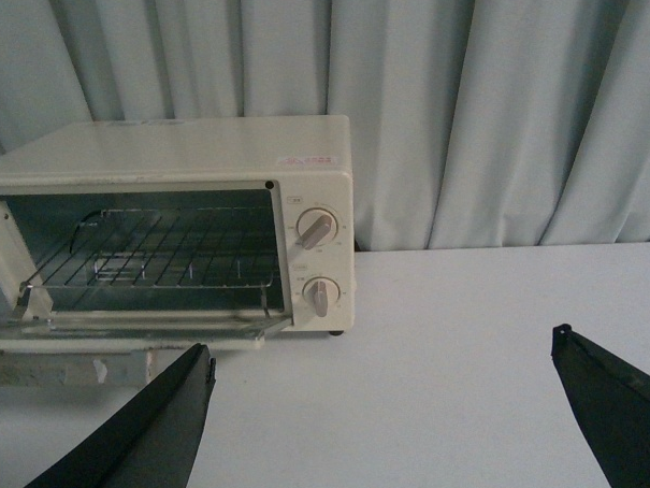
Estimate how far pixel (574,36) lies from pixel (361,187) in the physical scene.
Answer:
0.299 meters.
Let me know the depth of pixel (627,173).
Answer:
0.552 meters.
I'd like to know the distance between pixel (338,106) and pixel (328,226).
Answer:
0.210 meters.
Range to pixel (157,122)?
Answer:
0.525 meters.
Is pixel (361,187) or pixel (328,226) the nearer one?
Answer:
Pixel (328,226).
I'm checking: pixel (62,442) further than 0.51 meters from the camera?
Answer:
No.
